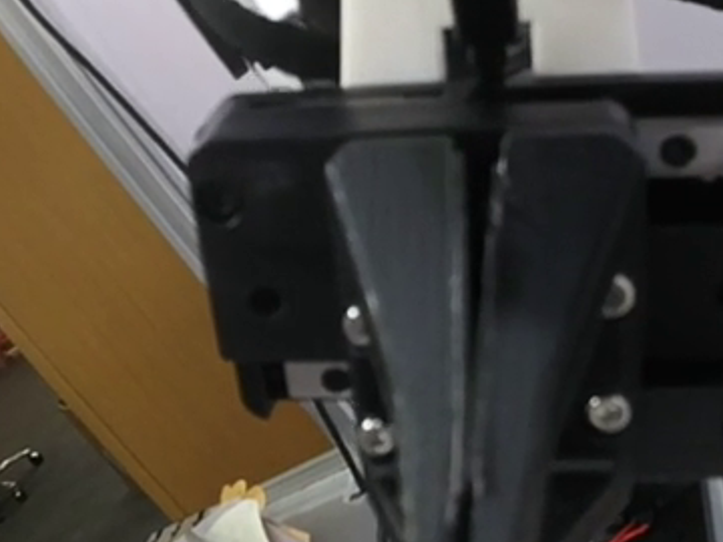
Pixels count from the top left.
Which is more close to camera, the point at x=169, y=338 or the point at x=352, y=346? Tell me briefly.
The point at x=352, y=346.

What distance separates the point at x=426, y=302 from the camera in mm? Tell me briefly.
Close to 132 millimeters.

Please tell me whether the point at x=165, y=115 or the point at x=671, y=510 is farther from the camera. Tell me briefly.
Looks like the point at x=165, y=115.

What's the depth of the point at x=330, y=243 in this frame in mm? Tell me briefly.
Roughly 169 millimeters.

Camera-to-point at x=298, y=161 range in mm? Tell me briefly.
Estimated at 160 millimeters.

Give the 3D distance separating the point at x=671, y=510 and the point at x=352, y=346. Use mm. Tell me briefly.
About 442 millimeters apart.

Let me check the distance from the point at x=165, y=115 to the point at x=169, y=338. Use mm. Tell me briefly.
I'd say 880 millimeters.

